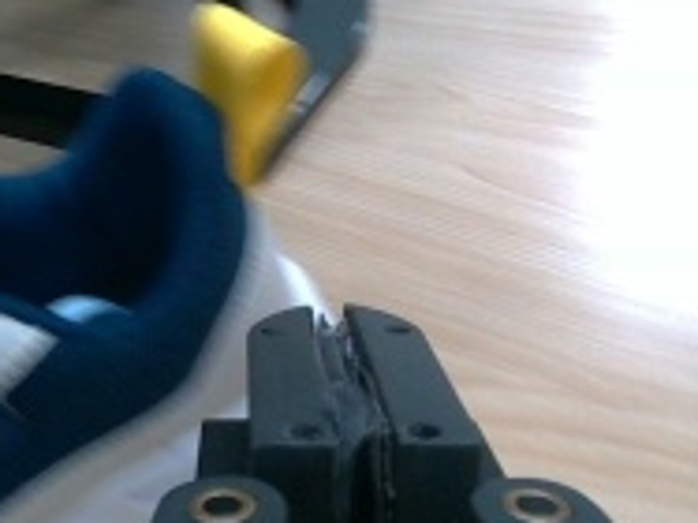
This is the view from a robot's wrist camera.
Prompt: Which sits further from the lens, the surface at column 382, row 28 or the surface at column 98, row 521? Return JSON.
Response: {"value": "surface at column 382, row 28"}

Prompt: what is distance of the surface at column 289, row 367 to the camera
(in millimetres) Return JSON.
Response: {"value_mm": 92}

Prompt: Depth of the surface at column 76, row 87 from the viewer, in millimetres? Return JSON.
Response: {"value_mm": 381}

